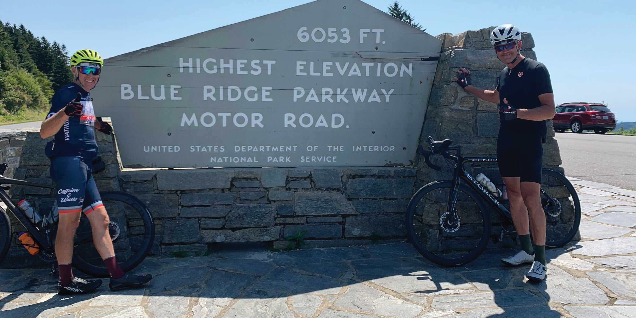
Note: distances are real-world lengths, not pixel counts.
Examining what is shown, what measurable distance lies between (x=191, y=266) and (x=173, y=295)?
57 centimetres

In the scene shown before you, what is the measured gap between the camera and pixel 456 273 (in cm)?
332

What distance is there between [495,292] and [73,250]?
3180 mm

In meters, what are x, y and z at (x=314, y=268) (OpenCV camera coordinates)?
(-0.03, 0.93, 3.44)

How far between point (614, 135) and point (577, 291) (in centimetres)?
2080

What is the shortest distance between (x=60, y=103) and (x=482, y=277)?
339 centimetres

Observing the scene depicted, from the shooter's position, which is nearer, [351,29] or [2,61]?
[351,29]

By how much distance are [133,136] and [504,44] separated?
3.31 metres

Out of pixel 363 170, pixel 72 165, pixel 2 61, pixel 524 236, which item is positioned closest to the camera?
pixel 72 165

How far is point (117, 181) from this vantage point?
366 cm

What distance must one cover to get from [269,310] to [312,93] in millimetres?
2117

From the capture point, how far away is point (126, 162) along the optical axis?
12.4ft

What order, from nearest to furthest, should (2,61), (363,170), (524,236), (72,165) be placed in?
1. (72,165)
2. (524,236)
3. (363,170)
4. (2,61)

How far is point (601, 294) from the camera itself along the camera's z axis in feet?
9.35

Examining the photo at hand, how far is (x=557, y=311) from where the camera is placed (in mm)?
2607

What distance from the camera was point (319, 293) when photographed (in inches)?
115

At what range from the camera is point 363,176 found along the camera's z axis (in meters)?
4.06

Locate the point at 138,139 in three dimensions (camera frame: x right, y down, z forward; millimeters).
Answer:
(-1673, -181, 3775)

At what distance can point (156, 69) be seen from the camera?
12.3 ft

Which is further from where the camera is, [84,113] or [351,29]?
[351,29]

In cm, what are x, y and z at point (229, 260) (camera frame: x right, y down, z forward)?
(-80, 91, 365)

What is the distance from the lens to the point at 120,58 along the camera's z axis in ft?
12.1

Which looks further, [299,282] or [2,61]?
[2,61]
